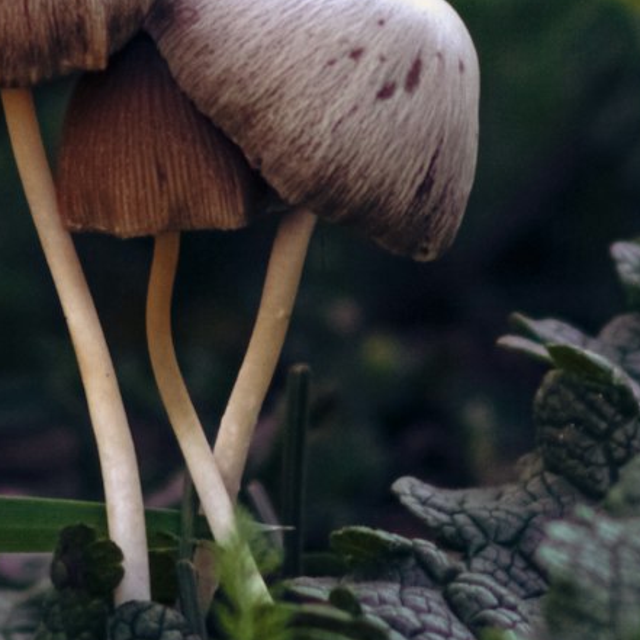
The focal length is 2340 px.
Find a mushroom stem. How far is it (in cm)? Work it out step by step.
Pixel: (84, 349)
Endpoints: (15, 87), (145, 597)
Size in the image = √((145 − 15)² + (597 − 87)²) = 526 px
Physical size ≈ 4.2 cm
Depth = focal length × physical size ÷ size in the image = 2340 × 4.2 ÷ 526 = 18.7 cm
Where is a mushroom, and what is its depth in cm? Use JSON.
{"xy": [10, 23], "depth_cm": 17.2}
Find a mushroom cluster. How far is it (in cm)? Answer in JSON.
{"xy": [167, 102], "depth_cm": 17.9}
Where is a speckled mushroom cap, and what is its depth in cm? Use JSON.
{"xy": [334, 84], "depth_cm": 17.2}
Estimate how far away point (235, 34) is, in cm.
17.5
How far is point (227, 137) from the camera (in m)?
0.18
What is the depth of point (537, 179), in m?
0.28
